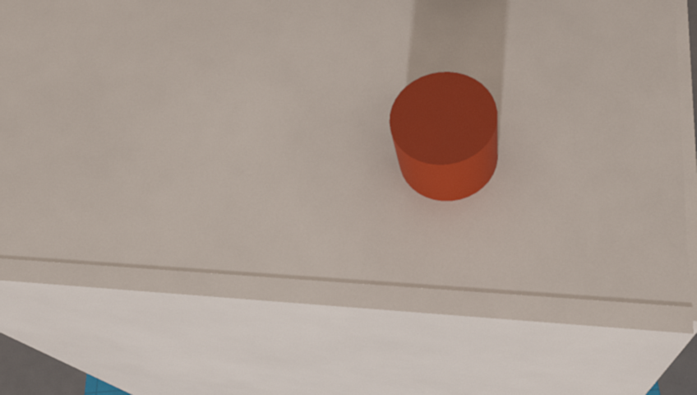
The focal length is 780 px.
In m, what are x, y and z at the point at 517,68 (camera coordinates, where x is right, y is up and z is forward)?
(0.061, 0.046, 0.281)

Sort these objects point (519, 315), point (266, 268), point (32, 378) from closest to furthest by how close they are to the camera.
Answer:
1. point (519, 315)
2. point (266, 268)
3. point (32, 378)

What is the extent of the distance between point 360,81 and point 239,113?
0.047m

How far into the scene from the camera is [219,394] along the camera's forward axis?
45.4 cm

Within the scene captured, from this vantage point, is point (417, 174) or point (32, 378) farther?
point (32, 378)

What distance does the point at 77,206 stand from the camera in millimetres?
289

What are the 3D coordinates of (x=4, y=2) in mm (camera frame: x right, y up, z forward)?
(-151, 85, 341)

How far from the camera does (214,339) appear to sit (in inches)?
12.70

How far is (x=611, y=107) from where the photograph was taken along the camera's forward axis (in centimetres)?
26.8

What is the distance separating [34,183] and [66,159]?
0.015m

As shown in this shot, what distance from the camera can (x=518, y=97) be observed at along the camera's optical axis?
0.276 m

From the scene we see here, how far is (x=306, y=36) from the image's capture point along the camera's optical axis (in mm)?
304

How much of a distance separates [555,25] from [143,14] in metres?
0.166

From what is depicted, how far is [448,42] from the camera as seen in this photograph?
0.955 feet

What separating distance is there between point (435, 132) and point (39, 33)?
0.185 m

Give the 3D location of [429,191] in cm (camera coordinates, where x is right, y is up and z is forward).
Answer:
(2.7, 0.2, 26.0)

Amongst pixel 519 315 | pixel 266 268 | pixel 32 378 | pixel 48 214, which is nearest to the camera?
pixel 519 315

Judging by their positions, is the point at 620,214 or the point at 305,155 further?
the point at 305,155

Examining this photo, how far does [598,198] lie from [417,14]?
0.329 feet

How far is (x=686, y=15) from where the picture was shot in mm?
278

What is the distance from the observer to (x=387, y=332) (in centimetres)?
27.6

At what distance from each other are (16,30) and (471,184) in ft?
0.685
